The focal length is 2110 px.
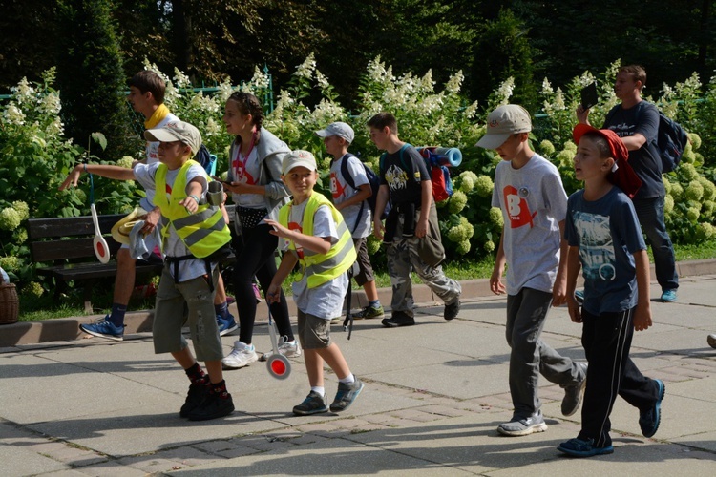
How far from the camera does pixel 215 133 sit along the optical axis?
23.4 metres

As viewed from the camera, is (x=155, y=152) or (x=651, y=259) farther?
(x=651, y=259)

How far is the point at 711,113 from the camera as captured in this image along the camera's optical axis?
1274 inches

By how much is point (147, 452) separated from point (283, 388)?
9.50ft

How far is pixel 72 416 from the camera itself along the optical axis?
41.0 ft

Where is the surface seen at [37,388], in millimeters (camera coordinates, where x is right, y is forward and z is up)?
(-2109, 13877, -990)

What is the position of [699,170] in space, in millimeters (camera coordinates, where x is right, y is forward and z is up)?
(4934, 30467, 987)

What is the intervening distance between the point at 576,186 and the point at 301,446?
16.0 m

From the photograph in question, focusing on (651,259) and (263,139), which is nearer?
(263,139)

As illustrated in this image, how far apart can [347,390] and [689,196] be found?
16.7m

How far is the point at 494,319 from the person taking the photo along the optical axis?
1927 cm

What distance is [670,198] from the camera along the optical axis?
27.3 meters

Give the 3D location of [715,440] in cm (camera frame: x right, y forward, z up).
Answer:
(187, 1105, -106)

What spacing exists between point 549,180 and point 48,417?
335 cm

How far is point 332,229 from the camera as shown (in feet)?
40.0

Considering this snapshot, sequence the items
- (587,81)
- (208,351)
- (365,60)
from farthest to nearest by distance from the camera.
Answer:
(365,60), (587,81), (208,351)

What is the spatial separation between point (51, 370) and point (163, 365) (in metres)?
0.87

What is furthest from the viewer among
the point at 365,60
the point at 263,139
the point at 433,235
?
the point at 365,60

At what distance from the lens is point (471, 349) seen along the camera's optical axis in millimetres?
16513

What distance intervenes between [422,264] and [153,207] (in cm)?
367

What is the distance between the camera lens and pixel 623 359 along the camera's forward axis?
407 inches

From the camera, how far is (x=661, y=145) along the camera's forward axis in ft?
61.6

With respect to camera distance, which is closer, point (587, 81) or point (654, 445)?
point (654, 445)
